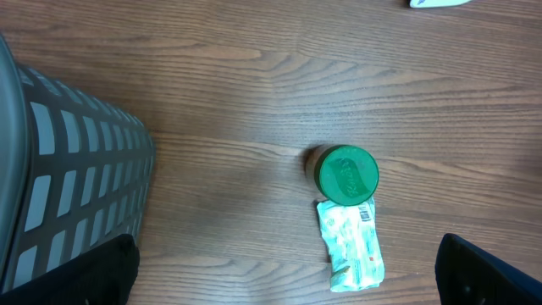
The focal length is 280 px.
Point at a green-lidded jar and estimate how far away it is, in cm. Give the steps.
Pixel: (341, 168)
Edges: (342, 145), (342, 204)
Apparent size = 204 − 145 = 59 px
Actual size ≈ 6.3 cm
Distance from the camera = focal length × actual size ÷ apparent size = 280 × 6.3 ÷ 59 = 29.9 cm
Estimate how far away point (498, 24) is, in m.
0.382
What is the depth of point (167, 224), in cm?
36.8
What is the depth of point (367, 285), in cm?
34.8
